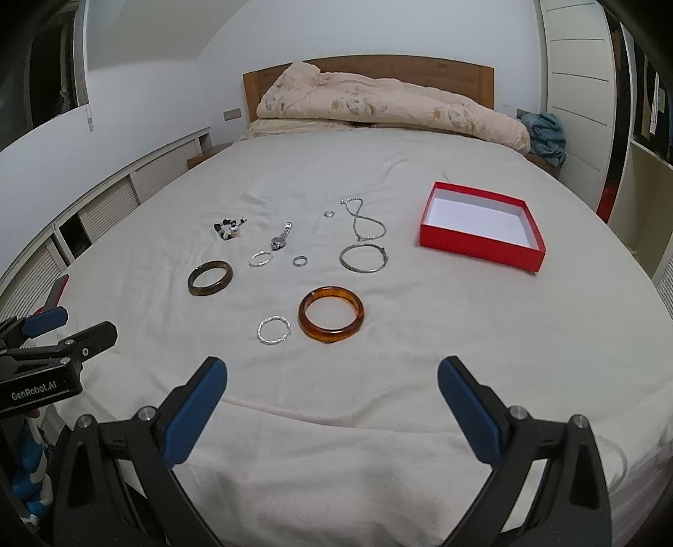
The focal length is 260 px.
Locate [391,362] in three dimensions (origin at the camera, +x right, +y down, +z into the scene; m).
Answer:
(0.056, 0.076, 0.237)

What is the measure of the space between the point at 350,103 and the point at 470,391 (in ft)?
4.913

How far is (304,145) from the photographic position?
99.9 centimetres

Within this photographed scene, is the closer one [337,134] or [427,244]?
[427,244]

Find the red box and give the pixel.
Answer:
(480, 230)

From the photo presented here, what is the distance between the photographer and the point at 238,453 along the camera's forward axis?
176 mm

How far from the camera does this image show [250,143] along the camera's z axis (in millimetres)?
1257

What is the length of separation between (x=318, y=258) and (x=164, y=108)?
1906mm

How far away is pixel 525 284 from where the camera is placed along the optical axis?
29.1cm

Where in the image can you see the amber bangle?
[330, 314]

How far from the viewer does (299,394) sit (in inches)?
8.67

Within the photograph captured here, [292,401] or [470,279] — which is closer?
[292,401]

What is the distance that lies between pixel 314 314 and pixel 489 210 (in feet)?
1.375

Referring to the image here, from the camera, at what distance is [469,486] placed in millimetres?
135

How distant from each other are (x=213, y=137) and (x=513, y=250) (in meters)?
2.389

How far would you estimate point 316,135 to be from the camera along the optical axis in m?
1.173

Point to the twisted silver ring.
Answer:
(274, 330)

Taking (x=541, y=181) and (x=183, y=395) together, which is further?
(x=541, y=181)

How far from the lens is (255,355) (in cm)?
25.6

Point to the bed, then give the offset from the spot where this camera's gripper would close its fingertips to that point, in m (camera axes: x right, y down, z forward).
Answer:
(420, 336), offset (0.090, 0.019, 0.126)

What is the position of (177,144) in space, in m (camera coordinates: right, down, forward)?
(-1.171, -1.041, 1.477)
